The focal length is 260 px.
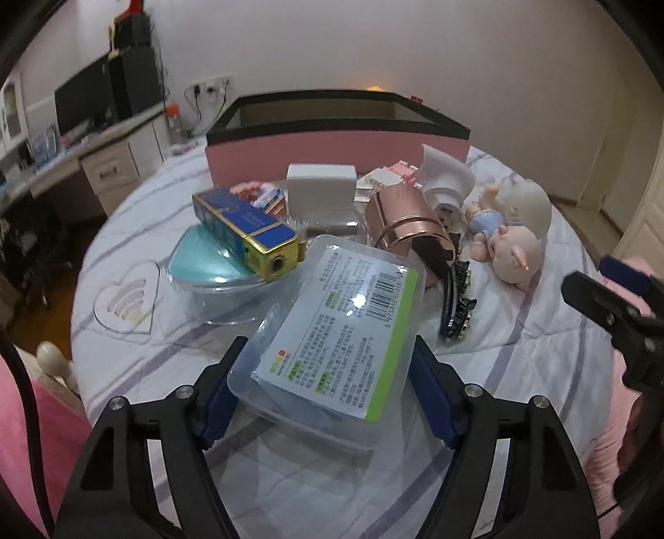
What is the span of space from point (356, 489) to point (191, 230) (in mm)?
144

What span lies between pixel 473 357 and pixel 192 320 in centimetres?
14.8

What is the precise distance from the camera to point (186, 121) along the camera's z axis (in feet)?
3.552

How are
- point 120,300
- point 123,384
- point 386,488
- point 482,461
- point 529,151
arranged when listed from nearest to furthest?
point 482,461 < point 386,488 < point 123,384 < point 120,300 < point 529,151

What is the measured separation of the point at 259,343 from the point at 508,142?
2.139 m

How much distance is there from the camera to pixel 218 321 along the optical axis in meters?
0.123

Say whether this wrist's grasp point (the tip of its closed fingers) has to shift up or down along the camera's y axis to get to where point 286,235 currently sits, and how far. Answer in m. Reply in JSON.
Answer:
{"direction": "up", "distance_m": 0.050}

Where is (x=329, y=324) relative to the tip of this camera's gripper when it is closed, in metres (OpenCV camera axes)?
(0.002, -0.016, -0.040)

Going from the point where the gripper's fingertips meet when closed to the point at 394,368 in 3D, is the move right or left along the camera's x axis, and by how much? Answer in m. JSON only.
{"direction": "right", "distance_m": 0.024}

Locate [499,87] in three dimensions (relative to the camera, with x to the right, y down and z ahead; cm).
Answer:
(115.1, -123.0, 105.1)

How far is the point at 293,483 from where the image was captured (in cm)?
7.3

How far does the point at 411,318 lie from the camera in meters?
0.094

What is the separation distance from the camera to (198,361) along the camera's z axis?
0.353 ft

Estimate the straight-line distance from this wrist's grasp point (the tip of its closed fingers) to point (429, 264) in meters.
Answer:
0.069

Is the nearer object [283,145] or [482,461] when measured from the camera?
[482,461]

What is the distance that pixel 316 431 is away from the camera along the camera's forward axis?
7.2 cm

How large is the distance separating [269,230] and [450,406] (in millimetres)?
93

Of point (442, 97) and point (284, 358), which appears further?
point (442, 97)

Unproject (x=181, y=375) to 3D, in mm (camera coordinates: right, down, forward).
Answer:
(-69, 49, 102)

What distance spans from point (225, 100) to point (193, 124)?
226mm

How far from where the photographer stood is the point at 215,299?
12.0 centimetres

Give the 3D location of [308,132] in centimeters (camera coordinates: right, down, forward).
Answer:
(-1.5, -12.5, 20.3)

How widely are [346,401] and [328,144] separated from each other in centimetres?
21.2

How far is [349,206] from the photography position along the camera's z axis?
0.590 feet

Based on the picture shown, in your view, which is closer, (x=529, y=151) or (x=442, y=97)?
(x=442, y=97)

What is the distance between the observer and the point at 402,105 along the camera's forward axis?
34.9cm

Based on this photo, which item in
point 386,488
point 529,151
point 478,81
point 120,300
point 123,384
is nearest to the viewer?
point 386,488
